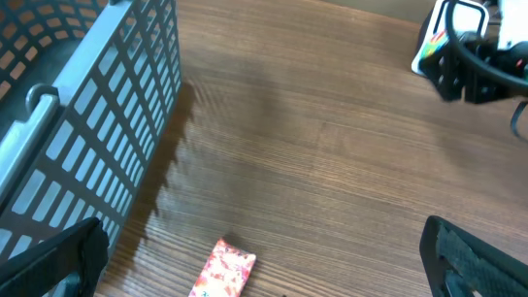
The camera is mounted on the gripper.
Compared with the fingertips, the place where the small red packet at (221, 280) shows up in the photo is lower.
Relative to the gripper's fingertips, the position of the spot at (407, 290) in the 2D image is lower.
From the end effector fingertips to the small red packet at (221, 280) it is 29.8 cm.
